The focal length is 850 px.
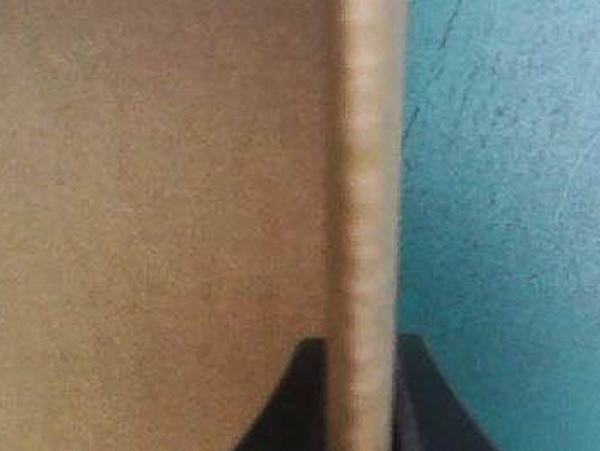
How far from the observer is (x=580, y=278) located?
0.350 m

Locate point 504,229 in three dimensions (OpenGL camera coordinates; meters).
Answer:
(0.088, -0.002, -0.362)

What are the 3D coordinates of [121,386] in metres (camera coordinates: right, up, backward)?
(-0.038, -0.034, -0.188)

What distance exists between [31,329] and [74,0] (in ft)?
0.231

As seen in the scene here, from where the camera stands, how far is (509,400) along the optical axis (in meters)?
0.352

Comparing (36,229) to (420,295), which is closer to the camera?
(36,229)

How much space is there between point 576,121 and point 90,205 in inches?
9.70

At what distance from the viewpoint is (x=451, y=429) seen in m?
0.092

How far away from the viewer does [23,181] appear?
178 mm

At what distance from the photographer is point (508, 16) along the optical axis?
37.3 centimetres

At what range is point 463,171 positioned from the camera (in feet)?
1.216

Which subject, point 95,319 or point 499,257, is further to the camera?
point 499,257

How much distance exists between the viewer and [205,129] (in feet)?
0.558

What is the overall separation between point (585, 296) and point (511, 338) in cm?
3.5

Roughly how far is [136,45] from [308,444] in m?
0.102

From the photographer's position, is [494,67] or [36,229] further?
[494,67]

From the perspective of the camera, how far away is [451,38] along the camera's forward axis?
14.95 inches

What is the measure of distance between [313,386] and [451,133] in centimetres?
28.5

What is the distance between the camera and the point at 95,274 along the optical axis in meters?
0.182

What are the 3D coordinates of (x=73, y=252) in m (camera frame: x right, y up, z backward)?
(-0.047, -0.005, -0.181)
